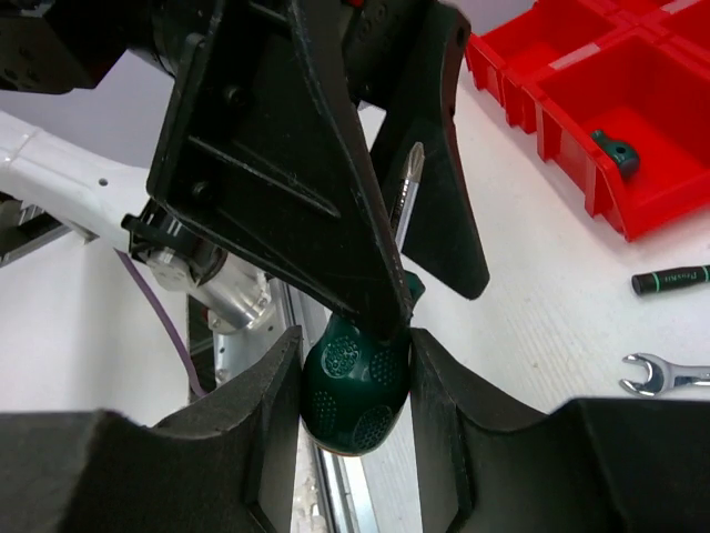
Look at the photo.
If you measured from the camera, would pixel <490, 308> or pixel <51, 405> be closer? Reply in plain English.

Going with pixel <490, 308>.

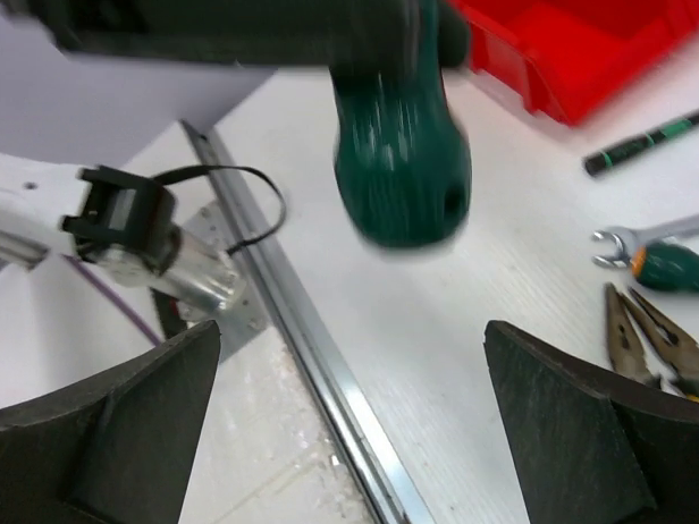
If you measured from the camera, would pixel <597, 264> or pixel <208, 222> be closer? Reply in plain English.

Going with pixel <597, 264>.

